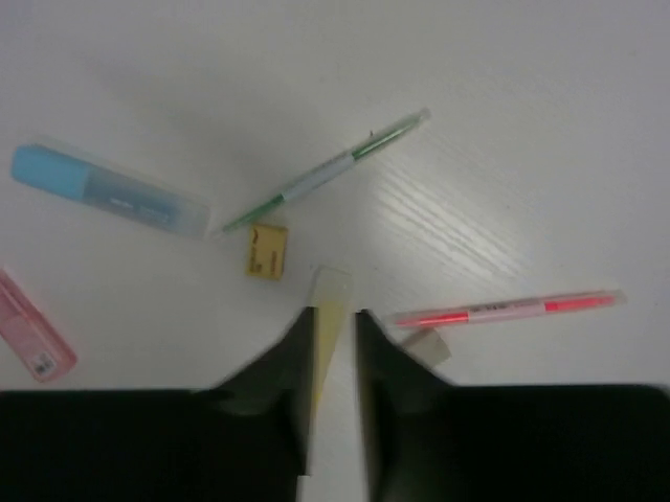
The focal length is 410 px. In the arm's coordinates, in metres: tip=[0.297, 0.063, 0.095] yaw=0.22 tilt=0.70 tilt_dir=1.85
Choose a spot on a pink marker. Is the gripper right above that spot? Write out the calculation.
Pink marker: at (31, 340)
Spot straight below the gripper: (345, 261)
Gap right in the image ≈ -0.205 m
Gap up in the image ≈ -0.050 m
Image right, in the arm's axes = (cos(yaw), sin(yaw)) = (cos(0.22), sin(0.22)) = (0.976, 0.218)
Image up, in the arm's axes = (-sin(yaw), cos(yaw)) = (-0.218, 0.976)
Move = gap right * image right + gap up * image up = -0.205 * (0.976, 0.218) + (-0.050) * (-0.218, 0.976) = (-0.189, -0.093) m
New position = tip + move = (0.297, 0.063) + (-0.189, -0.093) = (0.108, -0.030) m
Distance to move = sqrt((-0.189)^2 + (-0.093)^2) = 0.211 m
Lined up (within 0.02 m)? 0.211 >= 0.02, so no
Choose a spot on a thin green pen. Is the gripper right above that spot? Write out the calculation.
Thin green pen: at (325, 173)
Spot straight below the gripper: (345, 261)
Gap right in the image ≈ -0.012 m
Gap up in the image ≈ 0.056 m
Image right, in the arm's axes = (cos(yaw), sin(yaw)) = (cos(0.22), sin(0.22)) = (0.976, 0.218)
Image up, in the arm's axes = (-sin(yaw), cos(yaw)) = (-0.218, 0.976)
Move = gap right * image right + gap up * image up = -0.012 * (0.976, 0.218) + 0.056 * (-0.218, 0.976) = (-0.024, 0.052) m
New position = tip + move = (0.297, 0.063) + (-0.024, 0.052) = (0.273, 0.115) m
Distance to move = sqrt((-0.024)^2 + 0.052^2) = 0.057 m
Lined up (within 0.02 m)? 0.057 >= 0.02, so no
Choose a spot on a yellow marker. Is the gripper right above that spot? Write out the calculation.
Yellow marker: at (331, 303)
Spot straight below the gripper: (345, 261)
Gap right in the image ≈ -0.009 m
Gap up in the image ≈ -0.027 m
Image right, in the arm's axes = (cos(yaw), sin(yaw)) = (cos(0.22), sin(0.22)) = (0.976, 0.218)
Image up, in the arm's axes = (-sin(yaw), cos(yaw)) = (-0.218, 0.976)
Move = gap right * image right + gap up * image up = -0.009 * (0.976, 0.218) + (-0.027) * (-0.218, 0.976) = (-0.003, -0.028) m
New position = tip + move = (0.297, 0.063) + (-0.003, -0.028) = (0.294, 0.035) m
Distance to move = sqrt((-0.003)^2 + (-0.028)^2) = 0.028 m
Lined up (within 0.02 m)? 0.028 >= 0.02, so no
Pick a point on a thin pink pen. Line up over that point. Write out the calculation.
Thin pink pen: at (508, 310)
Spot straight below the gripper: (345, 261)
Gap right in the image ≈ 0.104 m
Gap up in the image ≈ -0.030 m
Image right, in the arm's axes = (cos(yaw), sin(yaw)) = (cos(0.22), sin(0.22)) = (0.976, 0.218)
Image up, in the arm's axes = (-sin(yaw), cos(yaw)) = (-0.218, 0.976)
Move = gap right * image right + gap up * image up = 0.104 * (0.976, 0.218) + (-0.030) * (-0.218, 0.976) = (0.108, -0.007) m
New position = tip + move = (0.297, 0.063) + (0.108, -0.007) = (0.405, 0.056) m
Distance to move = sqrt(0.108^2 + (-0.007)^2) = 0.108 m
Lined up before moving (within 0.02 m)? 0.108 >= 0.02, so no
